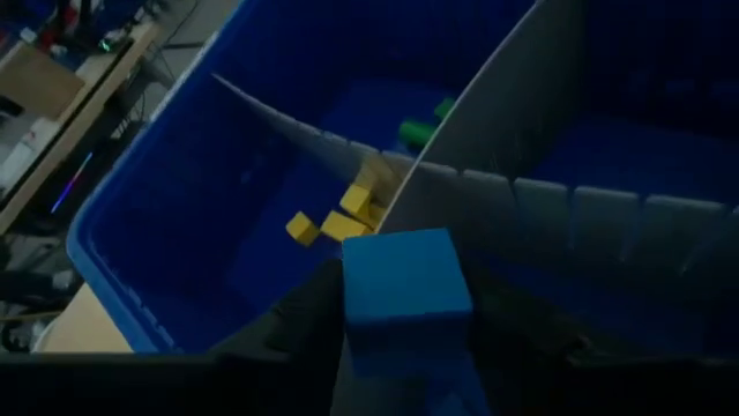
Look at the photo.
How far apart are the jaw tips and the blue block at (x=403, y=277)? Tell me briefly. 1.5 cm from the fingertips.
